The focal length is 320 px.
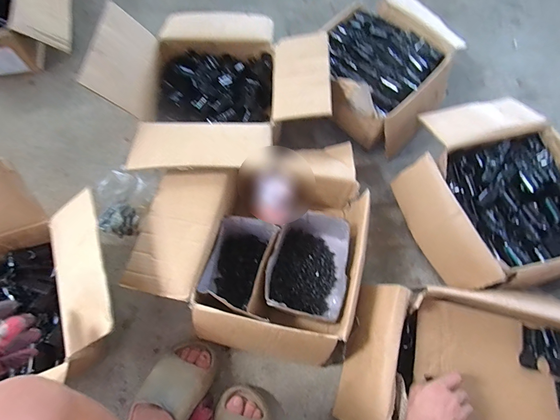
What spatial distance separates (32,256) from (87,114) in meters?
0.440

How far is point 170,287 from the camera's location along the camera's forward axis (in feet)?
1.929

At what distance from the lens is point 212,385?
641 mm

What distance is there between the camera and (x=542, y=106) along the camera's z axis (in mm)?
971

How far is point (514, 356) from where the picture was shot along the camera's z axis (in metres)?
0.612

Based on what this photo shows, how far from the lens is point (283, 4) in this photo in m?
1.118

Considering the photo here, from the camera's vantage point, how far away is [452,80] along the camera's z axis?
974 mm

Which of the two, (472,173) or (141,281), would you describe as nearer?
(141,281)

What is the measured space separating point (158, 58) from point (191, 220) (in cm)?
48.8

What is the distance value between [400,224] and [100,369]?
74.7 cm

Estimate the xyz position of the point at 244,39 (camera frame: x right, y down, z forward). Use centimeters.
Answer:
(-9.8, -46.7, 87.7)

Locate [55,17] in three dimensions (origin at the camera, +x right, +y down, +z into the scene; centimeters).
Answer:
(-64.9, -55.8, 92.7)

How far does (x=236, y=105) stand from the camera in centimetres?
82.7

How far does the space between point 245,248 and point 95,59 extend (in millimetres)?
523

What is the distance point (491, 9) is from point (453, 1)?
0.461 ft

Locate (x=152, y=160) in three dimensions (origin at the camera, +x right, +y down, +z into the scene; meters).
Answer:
(-0.266, -0.105, 0.670)

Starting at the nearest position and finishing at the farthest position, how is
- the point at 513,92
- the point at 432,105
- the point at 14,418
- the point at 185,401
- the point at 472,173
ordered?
the point at 14,418 → the point at 185,401 → the point at 472,173 → the point at 432,105 → the point at 513,92

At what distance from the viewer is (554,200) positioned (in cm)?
72.0

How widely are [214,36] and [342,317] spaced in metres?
0.778

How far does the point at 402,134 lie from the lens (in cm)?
86.1

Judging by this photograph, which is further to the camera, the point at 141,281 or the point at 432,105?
the point at 432,105

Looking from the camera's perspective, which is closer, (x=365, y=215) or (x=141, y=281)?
(x=141, y=281)

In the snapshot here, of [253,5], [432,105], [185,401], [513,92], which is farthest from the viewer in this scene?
[253,5]
